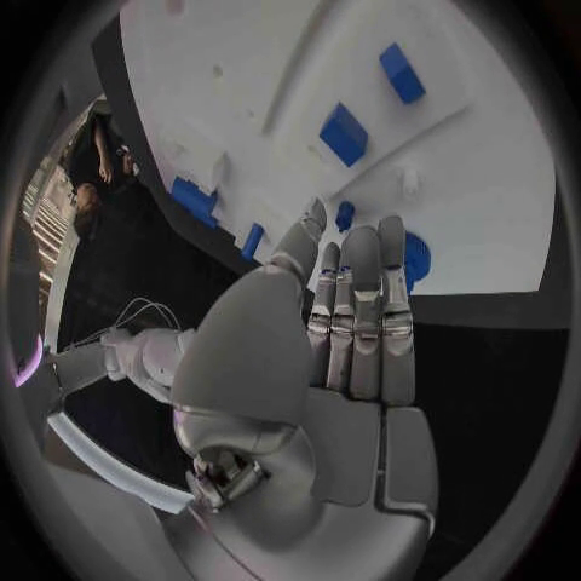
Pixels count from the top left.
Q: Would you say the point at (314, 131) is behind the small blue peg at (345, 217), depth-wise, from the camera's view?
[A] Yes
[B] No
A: B
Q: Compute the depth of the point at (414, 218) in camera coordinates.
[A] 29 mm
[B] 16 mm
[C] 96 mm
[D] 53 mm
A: C
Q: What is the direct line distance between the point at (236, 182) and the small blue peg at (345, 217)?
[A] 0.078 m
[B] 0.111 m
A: B
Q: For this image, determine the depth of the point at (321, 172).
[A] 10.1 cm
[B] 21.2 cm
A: A
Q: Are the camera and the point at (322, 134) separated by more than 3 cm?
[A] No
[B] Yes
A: B
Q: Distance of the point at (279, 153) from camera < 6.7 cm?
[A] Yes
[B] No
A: B
